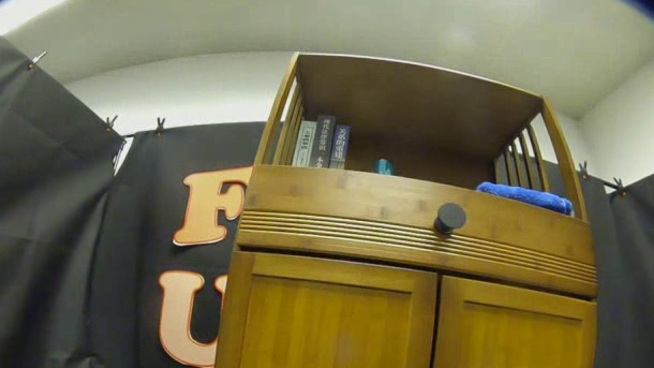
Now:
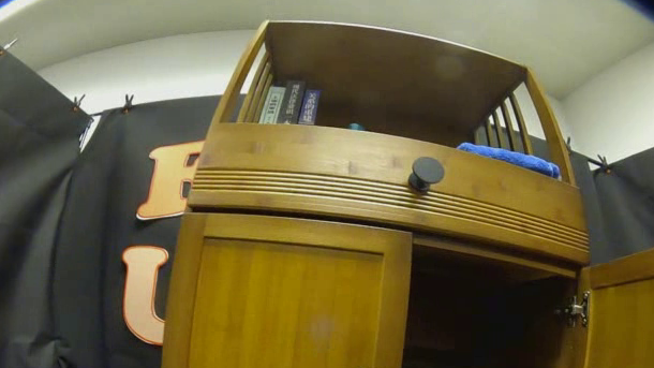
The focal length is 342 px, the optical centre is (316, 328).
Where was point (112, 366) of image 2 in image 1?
out of view
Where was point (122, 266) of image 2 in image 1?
[159, 289]
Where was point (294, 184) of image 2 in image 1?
[332, 227]
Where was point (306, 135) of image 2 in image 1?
[341, 180]
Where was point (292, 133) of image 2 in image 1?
[329, 177]
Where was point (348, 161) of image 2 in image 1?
[380, 206]
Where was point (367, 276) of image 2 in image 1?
[397, 312]
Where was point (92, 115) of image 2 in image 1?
[125, 136]
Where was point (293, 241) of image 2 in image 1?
[332, 281]
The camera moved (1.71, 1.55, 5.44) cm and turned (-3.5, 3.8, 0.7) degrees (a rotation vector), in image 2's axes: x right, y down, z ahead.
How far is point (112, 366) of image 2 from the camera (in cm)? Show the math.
Same point in image 1: out of view, so can't triangulate
Depth by eye ≈ 95.1 cm
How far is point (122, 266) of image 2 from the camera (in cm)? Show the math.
Same point in image 1: (159, 289)
Lens distortion: too large to triangulate
Depth by eye ≈ 91.2 cm
